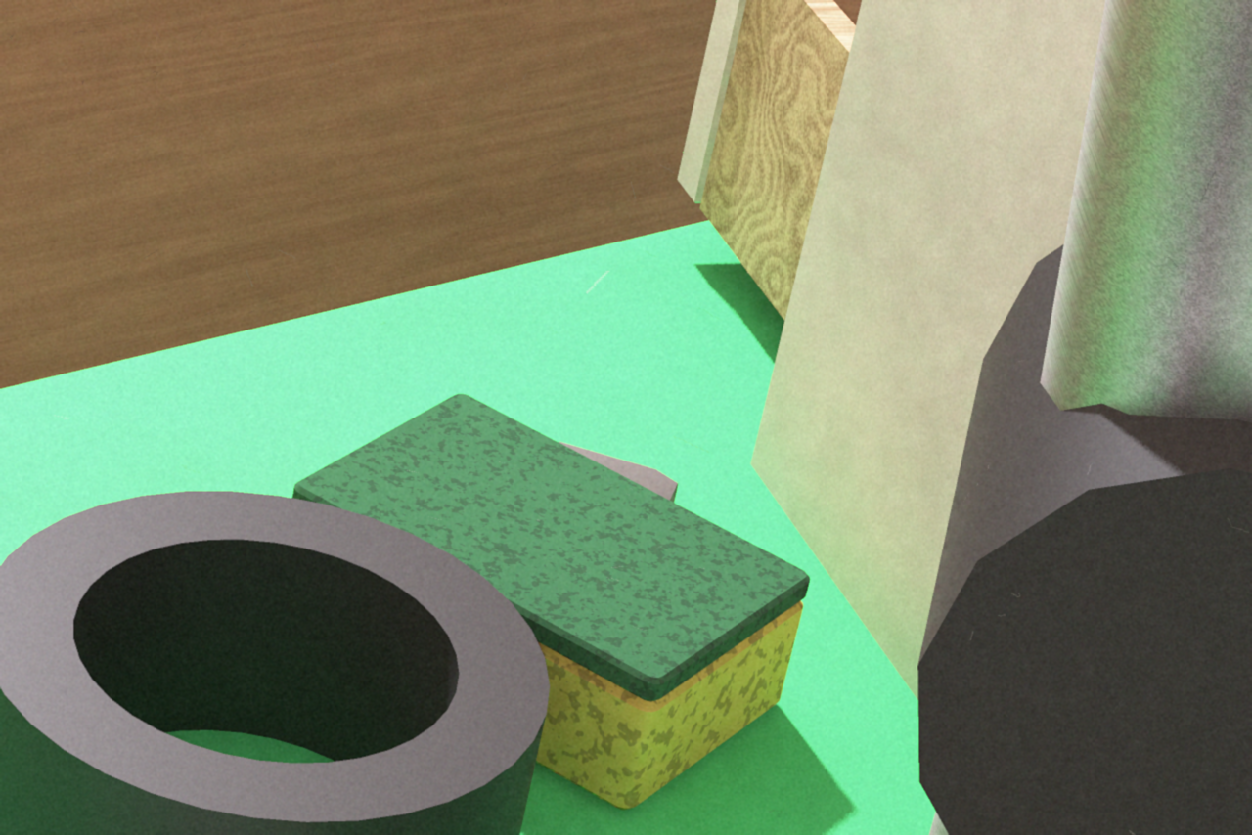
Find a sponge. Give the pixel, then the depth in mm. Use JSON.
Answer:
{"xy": [591, 588], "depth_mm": 866}

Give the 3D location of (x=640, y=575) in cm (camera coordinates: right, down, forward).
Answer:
(0.3, 3.4, 87.4)

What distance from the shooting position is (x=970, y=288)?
2.914 ft

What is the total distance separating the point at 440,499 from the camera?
88.6cm

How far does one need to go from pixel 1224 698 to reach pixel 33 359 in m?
0.632

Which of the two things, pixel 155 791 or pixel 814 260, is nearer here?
pixel 155 791

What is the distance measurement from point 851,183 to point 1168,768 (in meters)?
0.311

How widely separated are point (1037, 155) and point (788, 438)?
0.137 meters

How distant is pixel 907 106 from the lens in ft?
2.993

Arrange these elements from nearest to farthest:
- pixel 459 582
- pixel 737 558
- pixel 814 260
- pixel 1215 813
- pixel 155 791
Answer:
pixel 1215 813 < pixel 155 791 < pixel 459 582 < pixel 737 558 < pixel 814 260

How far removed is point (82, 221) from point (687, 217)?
0.256m

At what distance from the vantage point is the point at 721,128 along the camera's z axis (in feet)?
3.469

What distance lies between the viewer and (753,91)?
1.039 m

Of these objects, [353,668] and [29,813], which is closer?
[29,813]

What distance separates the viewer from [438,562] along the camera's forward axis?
33.04 inches

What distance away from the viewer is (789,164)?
3.352 feet

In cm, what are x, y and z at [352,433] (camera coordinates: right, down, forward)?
(-6.5, 0.4, 97.0)

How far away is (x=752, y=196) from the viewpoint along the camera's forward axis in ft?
3.418
